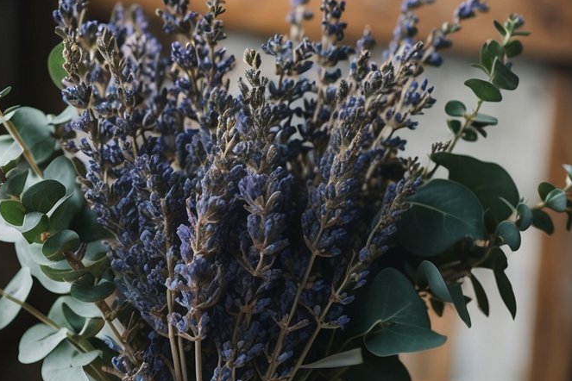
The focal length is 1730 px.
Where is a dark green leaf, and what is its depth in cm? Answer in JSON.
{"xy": [396, 317], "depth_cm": 76.3}
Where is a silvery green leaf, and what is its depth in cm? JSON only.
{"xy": [8, 303], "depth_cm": 84.2}
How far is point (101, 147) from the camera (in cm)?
74.7
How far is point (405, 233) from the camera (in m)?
0.791
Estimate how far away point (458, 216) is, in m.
0.782
